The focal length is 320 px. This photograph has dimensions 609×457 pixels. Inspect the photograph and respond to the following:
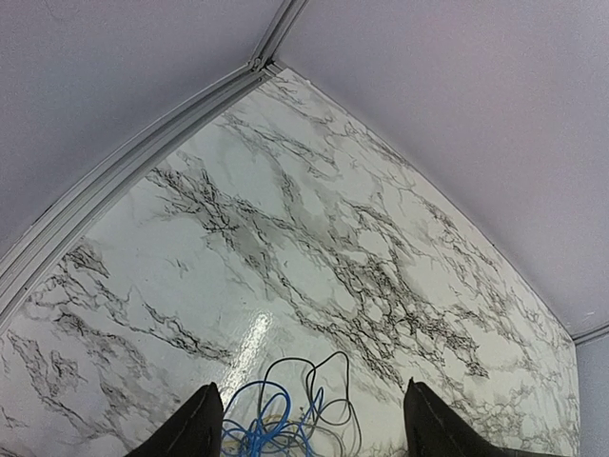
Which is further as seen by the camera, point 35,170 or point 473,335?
point 473,335

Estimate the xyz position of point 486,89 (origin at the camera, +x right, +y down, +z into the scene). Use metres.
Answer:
(0.306, -0.253, 0.462)

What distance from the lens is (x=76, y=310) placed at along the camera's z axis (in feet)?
0.667

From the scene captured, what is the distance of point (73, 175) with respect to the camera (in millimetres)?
274

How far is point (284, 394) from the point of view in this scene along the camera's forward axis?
262 mm

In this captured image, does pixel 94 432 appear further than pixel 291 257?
No

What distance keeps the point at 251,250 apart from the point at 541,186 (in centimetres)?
58.1

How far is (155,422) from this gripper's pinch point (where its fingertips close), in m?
0.182

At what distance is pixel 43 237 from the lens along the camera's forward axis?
224mm

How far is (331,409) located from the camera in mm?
276

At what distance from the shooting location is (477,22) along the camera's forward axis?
0.394m

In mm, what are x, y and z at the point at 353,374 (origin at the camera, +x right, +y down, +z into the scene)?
(44, 144, 308)

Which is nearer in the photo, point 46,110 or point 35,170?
point 46,110

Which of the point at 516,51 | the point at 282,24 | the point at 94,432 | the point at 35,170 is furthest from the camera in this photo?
the point at 282,24

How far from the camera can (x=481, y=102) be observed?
18.94 inches

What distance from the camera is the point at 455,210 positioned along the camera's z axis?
60.2cm

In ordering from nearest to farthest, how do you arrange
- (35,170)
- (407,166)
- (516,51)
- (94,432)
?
1. (94,432)
2. (35,170)
3. (516,51)
4. (407,166)

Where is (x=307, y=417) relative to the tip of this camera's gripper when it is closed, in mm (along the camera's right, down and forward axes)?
(-4, 114, 169)

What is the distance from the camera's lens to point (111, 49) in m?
0.208

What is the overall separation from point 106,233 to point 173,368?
0.131 meters

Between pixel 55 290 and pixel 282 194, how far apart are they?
262mm

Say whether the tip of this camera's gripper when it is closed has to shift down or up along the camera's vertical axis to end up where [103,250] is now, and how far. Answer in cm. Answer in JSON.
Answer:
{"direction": "up", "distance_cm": 3.9}

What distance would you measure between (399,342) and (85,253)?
0.345 metres

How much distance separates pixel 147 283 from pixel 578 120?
69.5 centimetres

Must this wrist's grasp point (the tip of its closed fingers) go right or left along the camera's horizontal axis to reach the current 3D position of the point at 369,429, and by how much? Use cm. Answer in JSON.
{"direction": "right", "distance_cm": 5.9}

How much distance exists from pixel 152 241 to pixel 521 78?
1.946 ft

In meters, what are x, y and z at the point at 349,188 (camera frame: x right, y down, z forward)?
(0.055, -0.064, 0.447)
